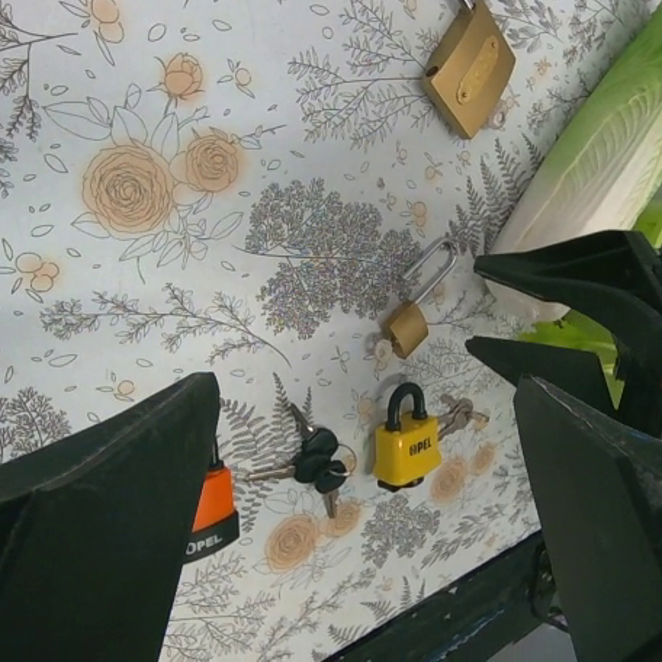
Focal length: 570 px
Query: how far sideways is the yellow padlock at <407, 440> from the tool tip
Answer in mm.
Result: Right by 24 mm.
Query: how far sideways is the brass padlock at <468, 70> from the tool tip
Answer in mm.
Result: Right by 57 mm.
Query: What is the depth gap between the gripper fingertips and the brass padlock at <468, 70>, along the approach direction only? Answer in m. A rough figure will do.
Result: Around 0.25 m.
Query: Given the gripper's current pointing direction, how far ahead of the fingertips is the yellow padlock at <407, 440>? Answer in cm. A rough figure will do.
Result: Around 9 cm.
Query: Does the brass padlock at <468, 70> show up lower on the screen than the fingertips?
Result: No.
